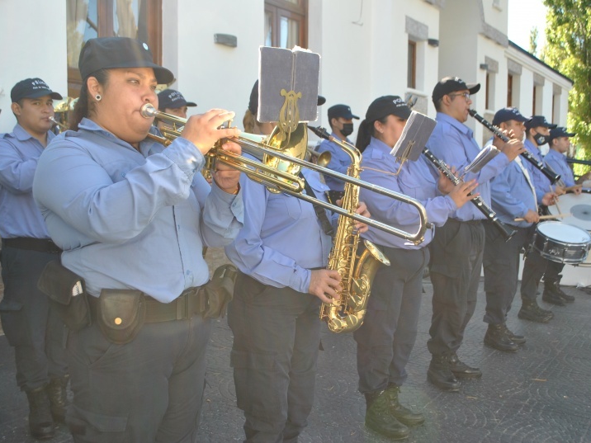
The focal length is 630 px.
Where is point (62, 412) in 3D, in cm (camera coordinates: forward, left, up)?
(392, 145, -119)

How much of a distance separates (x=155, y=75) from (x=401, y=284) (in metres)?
2.15

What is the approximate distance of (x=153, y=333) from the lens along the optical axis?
2.26m

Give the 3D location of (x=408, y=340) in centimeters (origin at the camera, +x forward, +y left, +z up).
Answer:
(406, -73, -77)

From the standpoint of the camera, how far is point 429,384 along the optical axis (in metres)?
4.80

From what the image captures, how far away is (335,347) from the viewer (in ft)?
18.5

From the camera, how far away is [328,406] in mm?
4331

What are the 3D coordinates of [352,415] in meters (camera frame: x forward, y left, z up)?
(4.18, -0.38, -1.29)

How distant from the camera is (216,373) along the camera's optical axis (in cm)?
489

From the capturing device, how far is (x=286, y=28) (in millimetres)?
8680

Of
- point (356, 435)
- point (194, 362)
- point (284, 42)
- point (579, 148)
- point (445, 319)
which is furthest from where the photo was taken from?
point (579, 148)

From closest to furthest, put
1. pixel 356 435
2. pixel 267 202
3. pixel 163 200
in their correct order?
pixel 163 200, pixel 267 202, pixel 356 435

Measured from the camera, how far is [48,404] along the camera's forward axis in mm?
3797

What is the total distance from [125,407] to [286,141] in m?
1.14

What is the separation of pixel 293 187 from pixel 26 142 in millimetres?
2403

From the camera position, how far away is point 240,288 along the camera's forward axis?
3153 mm

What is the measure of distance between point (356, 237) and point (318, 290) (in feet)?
1.73

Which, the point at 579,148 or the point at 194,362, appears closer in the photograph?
the point at 194,362

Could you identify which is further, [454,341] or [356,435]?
[454,341]

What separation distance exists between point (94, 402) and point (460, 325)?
312 cm

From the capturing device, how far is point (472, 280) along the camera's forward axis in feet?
15.9

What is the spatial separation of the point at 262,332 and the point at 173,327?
0.77m

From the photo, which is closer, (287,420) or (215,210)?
(215,210)
